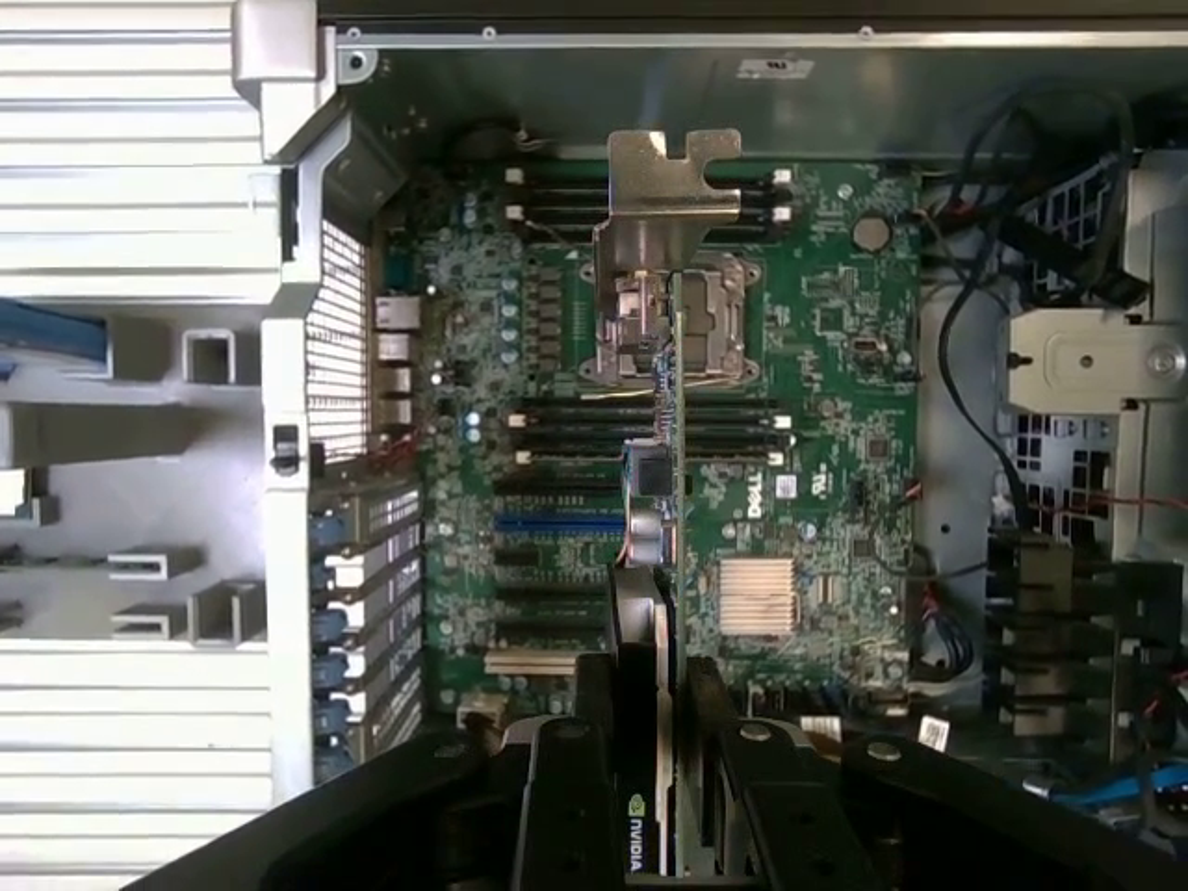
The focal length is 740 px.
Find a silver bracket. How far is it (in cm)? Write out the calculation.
Location: (1079, 361)
Endpoints: (1097, 310), (1097, 413)
Span in the image = 413 - 310 = 103 px
Real span ≈ 4.7 cm
Distance from the camera = focal length * real span / span in the image = 740 * 4.7 / 103 = 33.8 cm
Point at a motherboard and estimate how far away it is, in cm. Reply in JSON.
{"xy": [799, 292], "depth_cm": 41.5}
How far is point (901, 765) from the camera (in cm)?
10.6
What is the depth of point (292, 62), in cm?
26.8
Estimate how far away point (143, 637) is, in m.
0.427
